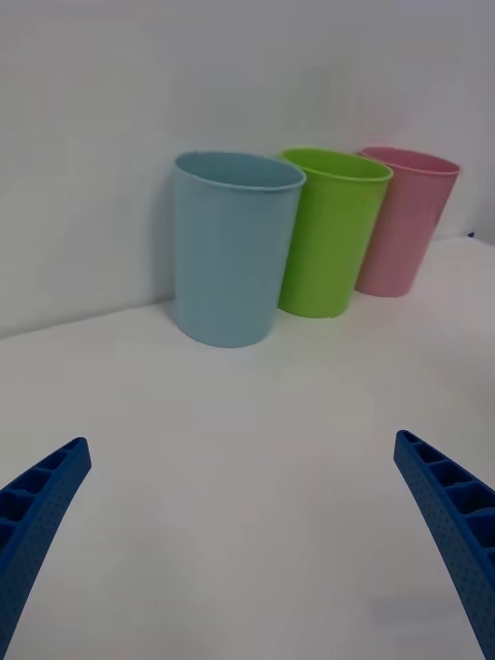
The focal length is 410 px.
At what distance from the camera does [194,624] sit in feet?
0.95

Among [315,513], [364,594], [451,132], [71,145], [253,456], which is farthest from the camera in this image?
[451,132]

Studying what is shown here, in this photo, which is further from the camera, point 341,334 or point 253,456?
point 341,334

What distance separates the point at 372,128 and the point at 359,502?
1.989 feet

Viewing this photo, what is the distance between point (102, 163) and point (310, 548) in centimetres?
47.3

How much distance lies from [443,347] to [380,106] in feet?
1.34

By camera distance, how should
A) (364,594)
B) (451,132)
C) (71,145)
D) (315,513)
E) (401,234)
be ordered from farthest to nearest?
(451,132) → (401,234) → (71,145) → (315,513) → (364,594)

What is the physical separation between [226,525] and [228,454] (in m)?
0.08

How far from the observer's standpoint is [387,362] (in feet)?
1.87

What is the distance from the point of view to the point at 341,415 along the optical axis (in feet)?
1.55

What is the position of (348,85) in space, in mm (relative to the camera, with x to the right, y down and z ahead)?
(156, -377, 613)

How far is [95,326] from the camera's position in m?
0.57

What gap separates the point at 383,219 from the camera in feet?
2.15

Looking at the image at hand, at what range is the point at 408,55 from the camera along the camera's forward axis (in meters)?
0.65

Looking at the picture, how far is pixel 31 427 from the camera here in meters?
0.42

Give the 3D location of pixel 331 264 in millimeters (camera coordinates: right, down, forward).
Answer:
(125, -99, 595)

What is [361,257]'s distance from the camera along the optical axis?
62.1 cm

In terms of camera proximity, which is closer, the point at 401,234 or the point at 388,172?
the point at 388,172

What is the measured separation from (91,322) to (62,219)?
150 millimetres

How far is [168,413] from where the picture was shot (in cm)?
45.4

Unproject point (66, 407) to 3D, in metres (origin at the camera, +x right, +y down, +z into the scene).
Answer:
(-0.198, 0.083, 0.445)

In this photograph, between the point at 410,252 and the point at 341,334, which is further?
the point at 410,252

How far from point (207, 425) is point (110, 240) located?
0.934ft
